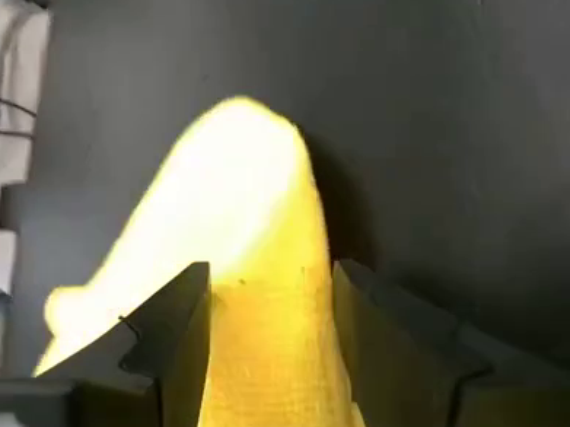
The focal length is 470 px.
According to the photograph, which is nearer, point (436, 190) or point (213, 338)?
point (213, 338)

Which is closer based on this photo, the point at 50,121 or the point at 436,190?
the point at 436,190

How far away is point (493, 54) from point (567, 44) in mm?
15

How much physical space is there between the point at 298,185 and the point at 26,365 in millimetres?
172

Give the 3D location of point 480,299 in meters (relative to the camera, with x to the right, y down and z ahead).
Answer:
(0.047, 0.021, 0.122)

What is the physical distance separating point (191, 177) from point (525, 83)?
9.0 cm

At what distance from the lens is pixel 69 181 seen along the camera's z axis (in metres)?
0.21

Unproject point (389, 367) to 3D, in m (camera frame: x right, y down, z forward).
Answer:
(0.017, 0.025, 0.080)

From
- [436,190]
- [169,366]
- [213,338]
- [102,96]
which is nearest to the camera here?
[169,366]

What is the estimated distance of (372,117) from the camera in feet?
0.46

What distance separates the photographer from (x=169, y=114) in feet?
0.59

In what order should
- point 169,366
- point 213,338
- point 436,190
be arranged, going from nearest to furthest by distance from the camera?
point 169,366 → point 213,338 → point 436,190

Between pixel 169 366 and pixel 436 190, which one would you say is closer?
pixel 169 366

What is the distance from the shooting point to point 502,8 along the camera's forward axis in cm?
12.7

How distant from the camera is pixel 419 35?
0.14 metres

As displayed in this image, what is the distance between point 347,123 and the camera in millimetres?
144

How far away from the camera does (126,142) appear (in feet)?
0.63

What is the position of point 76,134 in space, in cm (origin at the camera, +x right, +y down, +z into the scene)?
(-9.8, -3.7, 20.9)

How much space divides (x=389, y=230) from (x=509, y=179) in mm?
31

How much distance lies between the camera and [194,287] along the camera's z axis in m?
0.09

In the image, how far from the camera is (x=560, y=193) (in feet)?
0.38

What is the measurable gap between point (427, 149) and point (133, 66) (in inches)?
5.10

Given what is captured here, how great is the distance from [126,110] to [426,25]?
12.2 centimetres
